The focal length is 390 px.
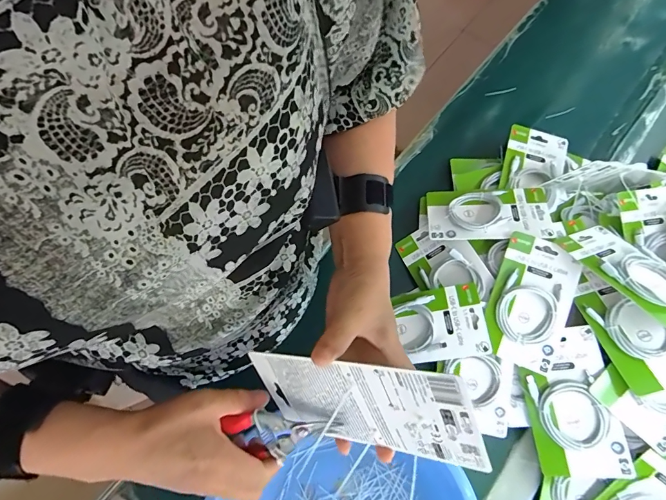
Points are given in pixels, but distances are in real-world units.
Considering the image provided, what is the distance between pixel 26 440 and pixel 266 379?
17.4 cm

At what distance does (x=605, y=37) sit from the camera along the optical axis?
2.821 feet

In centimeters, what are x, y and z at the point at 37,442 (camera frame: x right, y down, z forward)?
(-21.2, 13.8, 27.8)

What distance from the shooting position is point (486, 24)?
2.061 m

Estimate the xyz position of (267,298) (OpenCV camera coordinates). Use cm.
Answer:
(-5.2, 3.8, 31.1)

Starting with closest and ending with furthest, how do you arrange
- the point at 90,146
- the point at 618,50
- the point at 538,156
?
the point at 90,146
the point at 538,156
the point at 618,50

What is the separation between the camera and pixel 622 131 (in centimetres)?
75.4

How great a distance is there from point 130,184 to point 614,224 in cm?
66.8

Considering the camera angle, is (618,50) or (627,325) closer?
(627,325)

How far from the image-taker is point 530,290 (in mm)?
546

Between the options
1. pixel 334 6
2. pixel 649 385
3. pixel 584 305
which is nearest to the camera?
pixel 334 6

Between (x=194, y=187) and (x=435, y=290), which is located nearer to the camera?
(x=194, y=187)

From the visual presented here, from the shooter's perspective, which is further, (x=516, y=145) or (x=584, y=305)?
(x=516, y=145)

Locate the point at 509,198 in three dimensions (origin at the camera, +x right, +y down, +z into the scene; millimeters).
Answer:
(286, -83, 628)

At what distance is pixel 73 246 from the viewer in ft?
0.559

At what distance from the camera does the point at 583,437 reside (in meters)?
0.500

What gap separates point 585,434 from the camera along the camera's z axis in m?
0.500

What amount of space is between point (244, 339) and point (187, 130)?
0.257m

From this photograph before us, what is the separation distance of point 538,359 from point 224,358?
41.4 cm

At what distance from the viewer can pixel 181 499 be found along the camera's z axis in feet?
1.729

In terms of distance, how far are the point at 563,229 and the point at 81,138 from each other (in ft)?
2.064

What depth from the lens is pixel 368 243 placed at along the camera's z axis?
1.136ft

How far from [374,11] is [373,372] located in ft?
0.861
